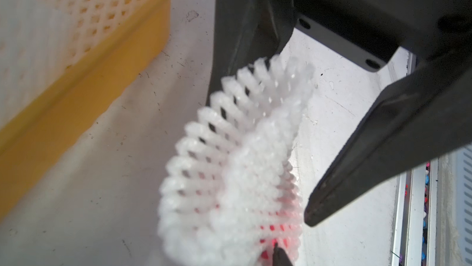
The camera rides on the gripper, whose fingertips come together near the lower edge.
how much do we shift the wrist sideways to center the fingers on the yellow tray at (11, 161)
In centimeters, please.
Close to 11.6cm to the left.
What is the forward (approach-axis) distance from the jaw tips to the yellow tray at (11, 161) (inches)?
It's 0.8in.
